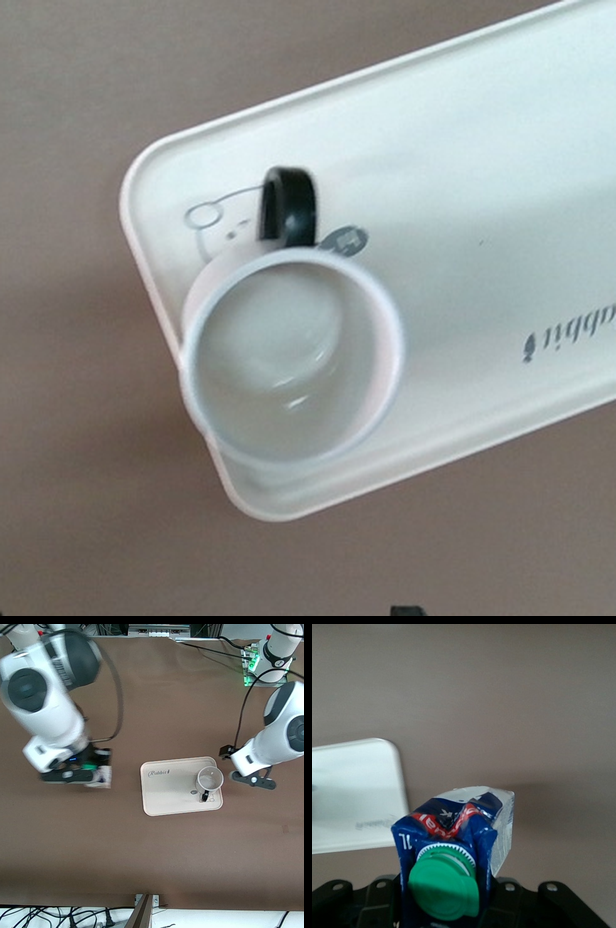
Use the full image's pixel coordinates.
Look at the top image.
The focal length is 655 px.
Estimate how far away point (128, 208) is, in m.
0.323
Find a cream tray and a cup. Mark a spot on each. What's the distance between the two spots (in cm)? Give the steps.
Cream tray: pixel (540, 184), depth ≈ 35.3 cm
Cup: pixel (288, 355), depth ≈ 36.2 cm
Difference in the image plane ≈ 16.6 cm
Depth difference = 36.2 - 35.3 = 0.9 cm
Total distance = sqrt(difference in the image plane^2 + depth difference^2) = sqrt(16.6^2 + 0.9^2) = 16.6 cm
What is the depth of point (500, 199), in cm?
35.2
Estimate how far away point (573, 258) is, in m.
0.368
